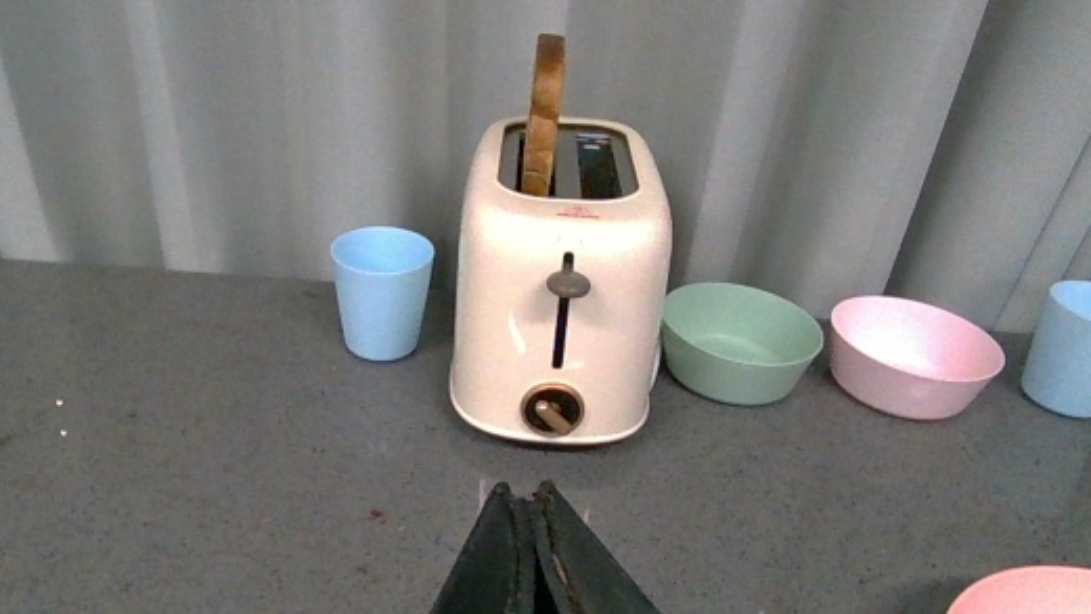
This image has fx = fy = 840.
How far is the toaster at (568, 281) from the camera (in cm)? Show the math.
Real size ≈ 12.5 cm
Edge pixels: (457, 274), (664, 287)
Apparent size = √((664 − 457)² + (287 − 274)²) = 207 px
Depth = focal length × real size ÷ apparent size = 840 × 12.5 ÷ 207 = 50.7 cm
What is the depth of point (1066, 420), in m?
0.618
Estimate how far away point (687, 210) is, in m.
0.690
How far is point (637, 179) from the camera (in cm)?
54.6
